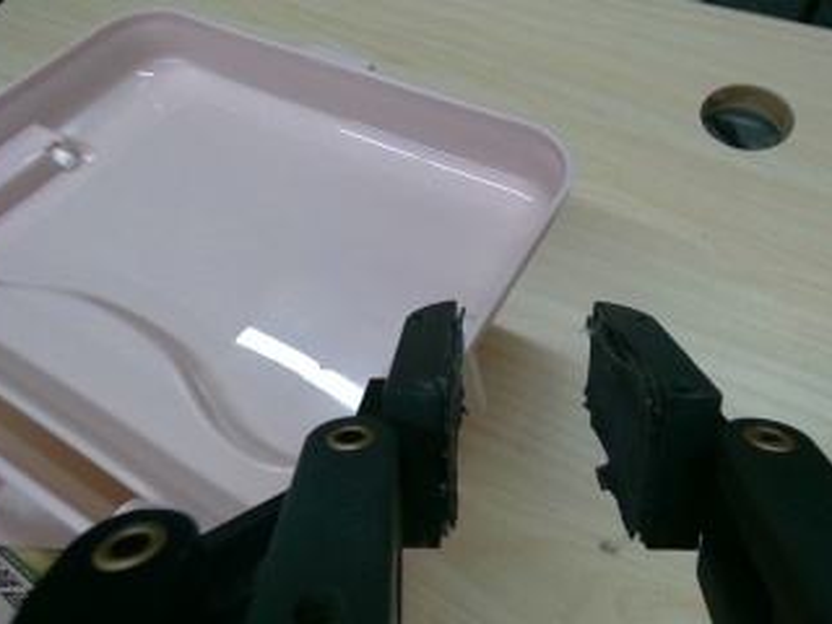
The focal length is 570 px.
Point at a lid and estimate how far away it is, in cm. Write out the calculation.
Location: (209, 201)
Edge pixels: (63, 437), (326, 62)
Apparent size = √((326 - 63)² + (437 - 62)²) = 458 px
True size ≈ 16.0 cm
Distance = focal length · true size / apparent size = 570 · 16.0 / 458 = 19.9 cm
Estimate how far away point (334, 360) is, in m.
0.184
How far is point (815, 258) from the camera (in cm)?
27.1
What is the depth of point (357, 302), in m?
0.193
